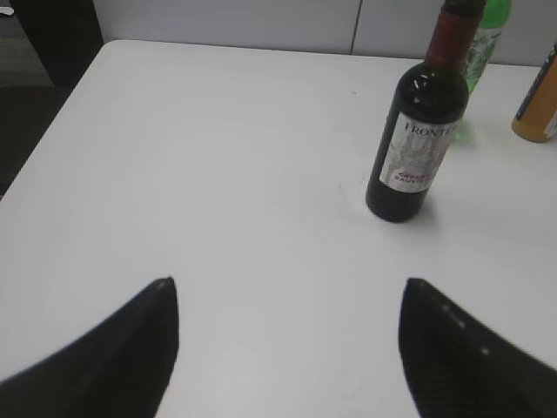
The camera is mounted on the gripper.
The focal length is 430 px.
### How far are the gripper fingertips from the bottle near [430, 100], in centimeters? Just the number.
27.5

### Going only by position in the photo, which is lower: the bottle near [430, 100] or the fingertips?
the fingertips

